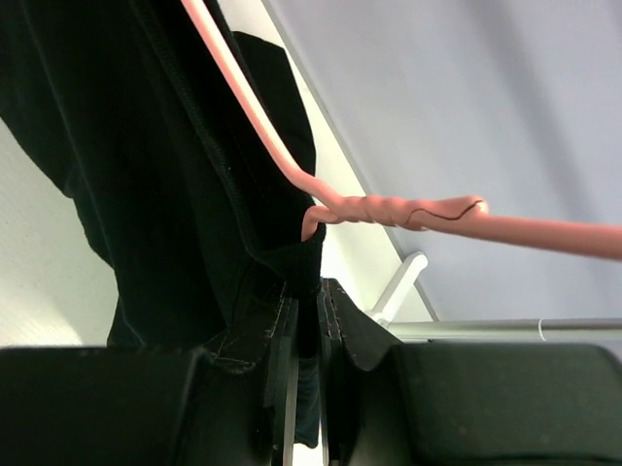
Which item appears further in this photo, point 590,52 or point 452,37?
point 452,37

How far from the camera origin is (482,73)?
473 mm

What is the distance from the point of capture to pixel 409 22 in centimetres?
48.7

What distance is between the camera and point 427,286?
0.735m

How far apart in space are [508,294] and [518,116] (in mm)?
308

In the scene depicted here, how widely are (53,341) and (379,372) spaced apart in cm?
36.7

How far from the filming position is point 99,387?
31 mm

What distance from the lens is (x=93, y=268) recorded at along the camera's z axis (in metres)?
0.350

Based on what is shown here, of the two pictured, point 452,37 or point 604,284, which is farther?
point 604,284

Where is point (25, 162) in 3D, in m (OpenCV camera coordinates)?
(-0.242, -0.059, 0.325)

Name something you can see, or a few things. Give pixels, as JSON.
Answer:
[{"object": "pale-pink hanger", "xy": [389, 208]}]

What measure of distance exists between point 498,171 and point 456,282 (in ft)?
0.780

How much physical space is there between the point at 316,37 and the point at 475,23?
0.227m

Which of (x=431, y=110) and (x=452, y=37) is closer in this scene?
(x=452, y=37)

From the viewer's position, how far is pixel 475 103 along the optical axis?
19.59 inches

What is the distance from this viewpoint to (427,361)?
0.032m

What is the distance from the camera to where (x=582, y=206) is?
0.495m

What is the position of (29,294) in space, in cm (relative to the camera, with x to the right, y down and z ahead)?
(-23.1, 5.3, 31.5)
